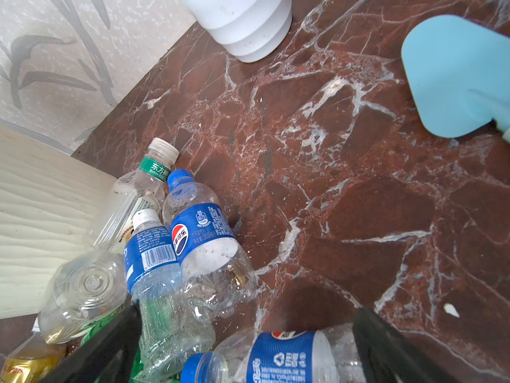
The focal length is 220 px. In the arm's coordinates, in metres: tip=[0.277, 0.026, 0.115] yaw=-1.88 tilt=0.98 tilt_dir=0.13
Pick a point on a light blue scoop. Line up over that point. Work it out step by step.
Light blue scoop: at (469, 72)
Going straight down, the gripper lands at: (311, 301)
Error right in the picture ≈ 0.138 m
Error up in the picture ≈ 0.146 m
Picture right, in the arm's axes = (cos(yaw), sin(yaw)) = (cos(-1.88), sin(-1.88)) = (-0.304, -0.953)
Picture up, in the arm's axes = (-sin(yaw), cos(yaw)) = (0.953, -0.304)
Move = error right × picture right + error up × picture up = 0.138 × (-0.304, -0.953) + 0.146 × (0.953, -0.304) = (0.097, -0.176) m
Goal = tip + move = (0.277, 0.026) + (0.097, -0.176) = (0.374, -0.150) m
Length of the move = √(0.097² + (-0.176)²) = 0.201 m
Lined up to begin with (within 0.02 m)? 0.201 ≥ 0.02, so no
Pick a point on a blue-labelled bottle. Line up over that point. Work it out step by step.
Blue-labelled bottle: at (280, 358)
Going straight down, the gripper lands at: (311, 301)
Error right in the picture ≈ -0.005 m
Error up in the picture ≈ -0.026 m
Picture right, in the arm's axes = (cos(yaw), sin(yaw)) = (cos(-1.88), sin(-1.88)) = (-0.304, -0.953)
Picture up, in the arm's axes = (-sin(yaw), cos(yaw)) = (0.953, -0.304)
Move = error right × picture right + error up × picture up = -0.005 × (-0.304, -0.953) + (-0.026) × (0.953, -0.304) = (-0.023, 0.013) m
Goal = tip + move = (0.277, 0.026) + (-0.023, 0.013) = (0.254, 0.039) m
Length of the move = √((-0.023)² + 0.013²) = 0.026 m
Lined up to begin with (within 0.02 m)? 0.026 ≥ 0.02, so no
